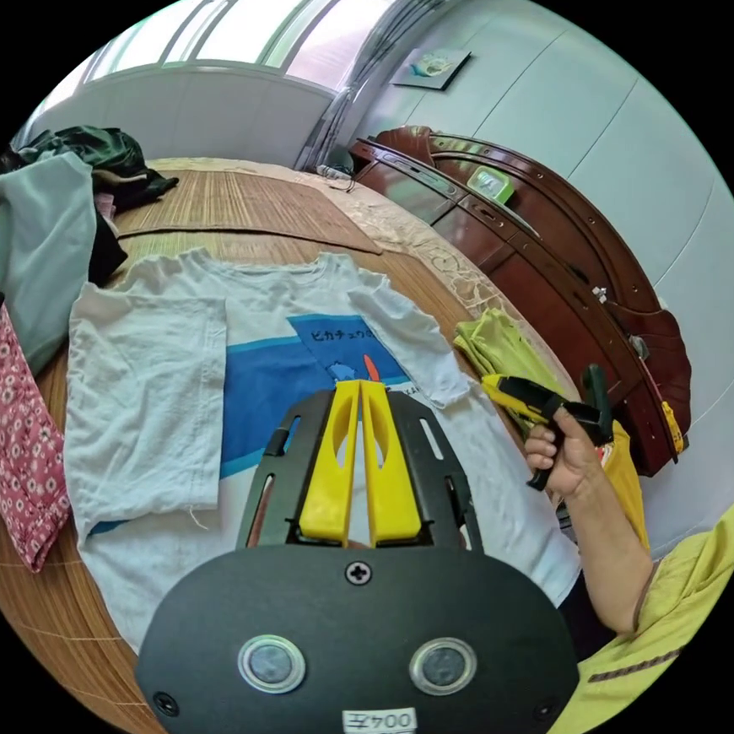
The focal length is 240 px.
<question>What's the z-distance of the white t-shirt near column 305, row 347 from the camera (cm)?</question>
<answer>Estimated at 34.5 cm.</answer>
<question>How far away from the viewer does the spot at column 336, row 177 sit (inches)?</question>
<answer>49.4 in from the camera.</answer>
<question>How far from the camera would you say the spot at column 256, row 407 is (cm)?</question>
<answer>Somewhere near 25.2 cm.</answer>
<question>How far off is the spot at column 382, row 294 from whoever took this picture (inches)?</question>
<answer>Maybe 18.3 in.</answer>
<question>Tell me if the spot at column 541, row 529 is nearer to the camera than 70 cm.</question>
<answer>Yes.</answer>
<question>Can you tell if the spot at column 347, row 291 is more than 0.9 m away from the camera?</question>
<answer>No.</answer>
